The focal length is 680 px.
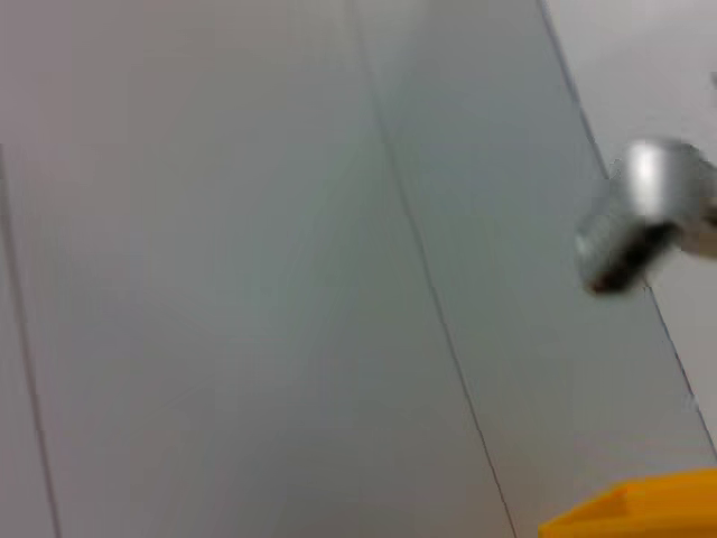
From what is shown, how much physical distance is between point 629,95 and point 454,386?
528 mm

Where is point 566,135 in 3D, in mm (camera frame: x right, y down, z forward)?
(312, -199, 998)

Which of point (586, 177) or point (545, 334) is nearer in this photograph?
point (545, 334)

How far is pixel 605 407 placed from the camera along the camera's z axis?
81.4 centimetres

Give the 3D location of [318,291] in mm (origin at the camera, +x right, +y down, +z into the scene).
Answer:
(-31, 19, 646)

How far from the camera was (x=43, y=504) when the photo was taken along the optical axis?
462 millimetres

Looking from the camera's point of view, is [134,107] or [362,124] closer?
[134,107]

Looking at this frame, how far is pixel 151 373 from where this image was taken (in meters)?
0.53

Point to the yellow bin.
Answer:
[639, 510]

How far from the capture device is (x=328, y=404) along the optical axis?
606mm

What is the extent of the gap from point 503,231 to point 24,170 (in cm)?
53.3

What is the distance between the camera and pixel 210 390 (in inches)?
21.76

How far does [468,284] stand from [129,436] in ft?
1.33

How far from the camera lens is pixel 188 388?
544mm

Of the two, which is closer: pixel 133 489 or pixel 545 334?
pixel 133 489

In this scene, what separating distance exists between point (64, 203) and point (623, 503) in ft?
1.88

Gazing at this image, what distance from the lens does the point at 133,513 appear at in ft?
1.61

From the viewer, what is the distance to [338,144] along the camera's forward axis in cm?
73.4
